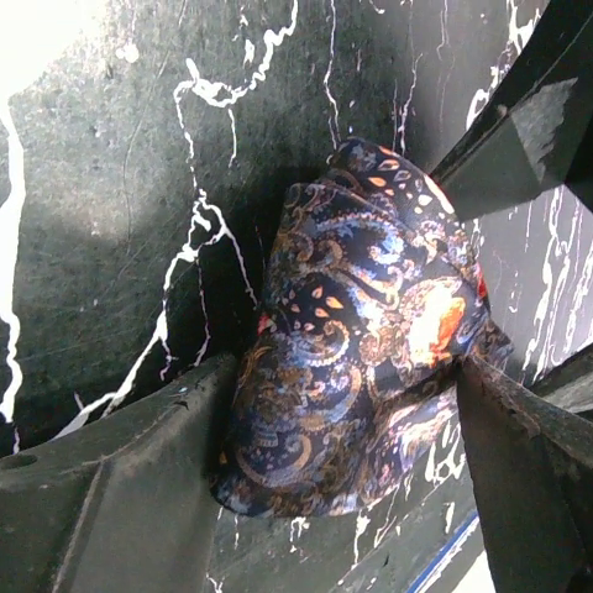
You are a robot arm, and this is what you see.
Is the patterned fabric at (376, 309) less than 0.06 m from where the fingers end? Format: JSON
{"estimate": true}
